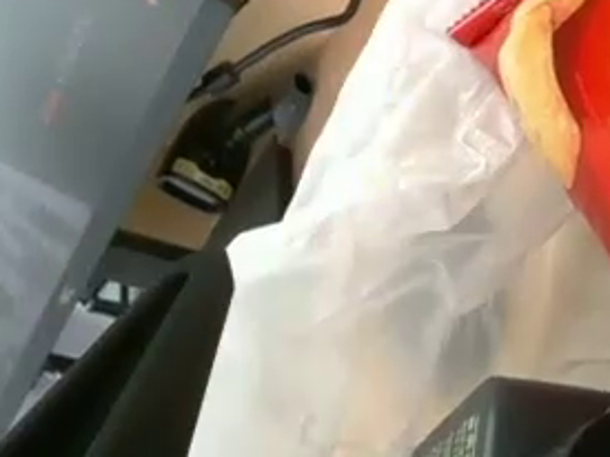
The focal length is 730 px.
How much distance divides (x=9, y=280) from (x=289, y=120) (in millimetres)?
218

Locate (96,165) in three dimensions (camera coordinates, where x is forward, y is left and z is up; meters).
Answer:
(0.468, 0.119, 0.036)

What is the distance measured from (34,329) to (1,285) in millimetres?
41

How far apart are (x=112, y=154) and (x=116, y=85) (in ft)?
0.15

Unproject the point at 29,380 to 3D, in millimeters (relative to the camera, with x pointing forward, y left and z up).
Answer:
(594, 203, -117)

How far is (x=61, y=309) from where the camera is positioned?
54.8 centimetres

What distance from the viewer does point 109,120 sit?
0.45m

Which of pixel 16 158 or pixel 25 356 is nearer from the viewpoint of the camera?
pixel 16 158

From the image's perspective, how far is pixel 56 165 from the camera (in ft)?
1.55

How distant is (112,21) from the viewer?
40.8cm

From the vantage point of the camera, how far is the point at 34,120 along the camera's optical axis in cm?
45.8

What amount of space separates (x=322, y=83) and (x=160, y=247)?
0.17 m

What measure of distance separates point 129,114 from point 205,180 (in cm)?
20.8

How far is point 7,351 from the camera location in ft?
1.89

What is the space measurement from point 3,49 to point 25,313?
19.8 cm

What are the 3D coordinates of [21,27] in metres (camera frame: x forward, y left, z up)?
(0.422, 0.141, 0.102)

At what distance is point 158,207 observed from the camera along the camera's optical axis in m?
0.67

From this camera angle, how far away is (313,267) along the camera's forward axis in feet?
0.62

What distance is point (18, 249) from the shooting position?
52.1cm
